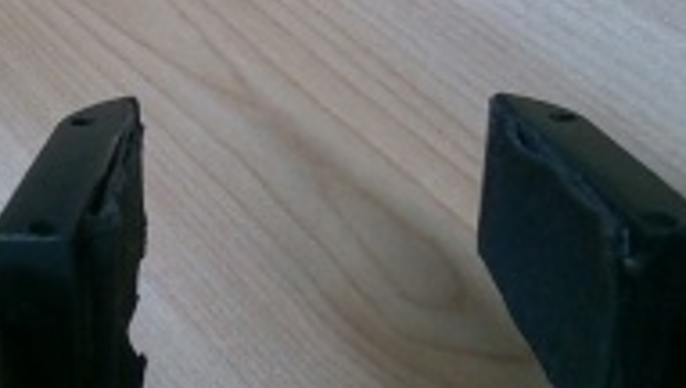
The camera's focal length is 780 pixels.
1. Would you say the surface at (84, 26) or the surface at (350, 242) is farther from the camera?
The surface at (84, 26)
2. What distance is the surface at (59, 70) from the camera at?
6.3 in
3. Could you work out the distance between the surface at (386, 127) and the surface at (59, 70)?
2.8 in
4. Check whether the distance from the camera to the surface at (680, 361) exceeds 1 in. (Y/N)
Y
5. Distance, the surface at (680, 361) to the surface at (260, 26)?
3.9 in
